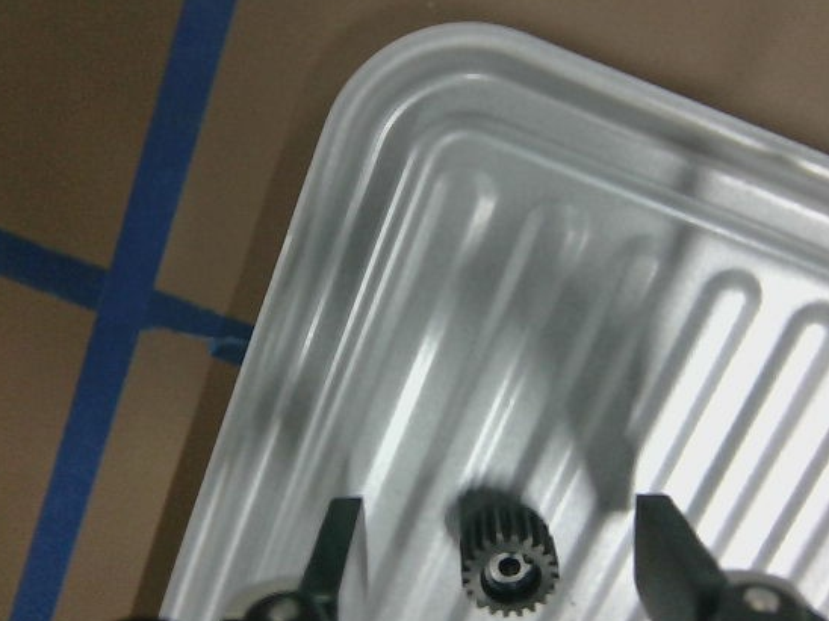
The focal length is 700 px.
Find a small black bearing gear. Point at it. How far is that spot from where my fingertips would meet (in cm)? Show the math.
Where the fingertips would meet: at (499, 536), depth: about 16.0 cm
Small black bearing gear: at (509, 558), depth: about 15.5 cm
Ahead = object depth - fingertip depth = 15.5 - 16.0 = -0.5 cm
Right of the fingertips: about 0.2 cm
Down from the fingertips: about 0.3 cm
Straight-line distance = sqrt(ahead^2 + right^2 + down^2) = sqrt((-0.5)^2 + 0.2^2 + 0.3^2) = 0.6 cm
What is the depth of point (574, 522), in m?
0.159
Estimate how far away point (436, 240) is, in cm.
14.4
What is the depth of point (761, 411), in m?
0.152
